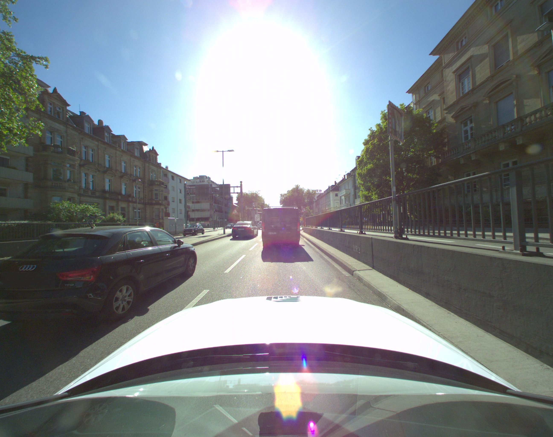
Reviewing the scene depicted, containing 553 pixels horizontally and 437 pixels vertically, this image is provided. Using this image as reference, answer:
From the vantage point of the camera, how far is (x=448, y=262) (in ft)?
9.66

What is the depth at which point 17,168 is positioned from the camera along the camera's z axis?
2155cm

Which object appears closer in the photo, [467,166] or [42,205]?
[467,166]

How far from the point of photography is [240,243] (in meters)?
13.4

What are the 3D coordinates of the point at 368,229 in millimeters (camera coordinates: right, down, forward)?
(2787, 367, 6580)

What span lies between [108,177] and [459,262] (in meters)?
43.0

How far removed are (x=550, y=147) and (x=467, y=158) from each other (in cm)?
423

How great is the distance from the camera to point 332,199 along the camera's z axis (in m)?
71.3

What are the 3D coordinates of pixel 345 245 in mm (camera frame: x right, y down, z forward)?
(2487, 1070, 7957)

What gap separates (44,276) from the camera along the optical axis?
2.36m

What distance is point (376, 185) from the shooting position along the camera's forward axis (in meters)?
22.7

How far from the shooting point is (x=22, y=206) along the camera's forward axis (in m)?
20.8

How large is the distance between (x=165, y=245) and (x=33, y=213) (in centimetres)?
3030

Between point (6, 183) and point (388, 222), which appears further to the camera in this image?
point (6, 183)

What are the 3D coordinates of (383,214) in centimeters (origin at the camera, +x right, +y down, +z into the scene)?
(277, -6, 553)

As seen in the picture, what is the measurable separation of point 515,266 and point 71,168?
122 feet

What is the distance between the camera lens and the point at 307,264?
22.9 feet

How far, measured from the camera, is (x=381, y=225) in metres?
5.62

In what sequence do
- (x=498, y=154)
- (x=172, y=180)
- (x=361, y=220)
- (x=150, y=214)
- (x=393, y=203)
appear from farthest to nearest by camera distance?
(x=172, y=180)
(x=150, y=214)
(x=498, y=154)
(x=361, y=220)
(x=393, y=203)

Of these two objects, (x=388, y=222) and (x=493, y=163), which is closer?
(x=388, y=222)

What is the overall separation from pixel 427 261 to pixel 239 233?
1460cm

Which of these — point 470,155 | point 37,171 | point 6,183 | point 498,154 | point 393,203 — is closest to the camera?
point 393,203

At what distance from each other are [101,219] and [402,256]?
40336 millimetres
